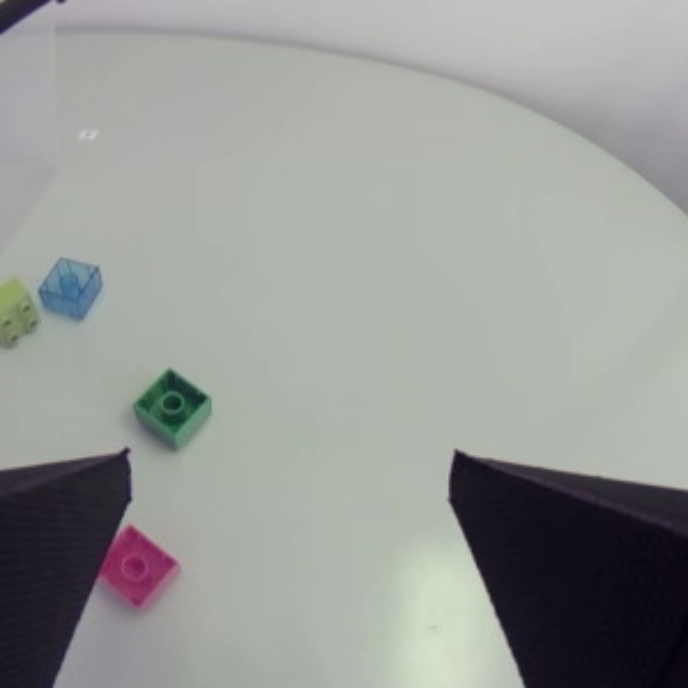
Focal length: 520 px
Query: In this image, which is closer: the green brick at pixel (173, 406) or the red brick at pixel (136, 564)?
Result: It's the red brick.
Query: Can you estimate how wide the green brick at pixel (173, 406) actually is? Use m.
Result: About 0.038 m across.
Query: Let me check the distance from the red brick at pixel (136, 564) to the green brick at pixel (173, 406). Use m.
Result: Somewhere around 0.093 m.
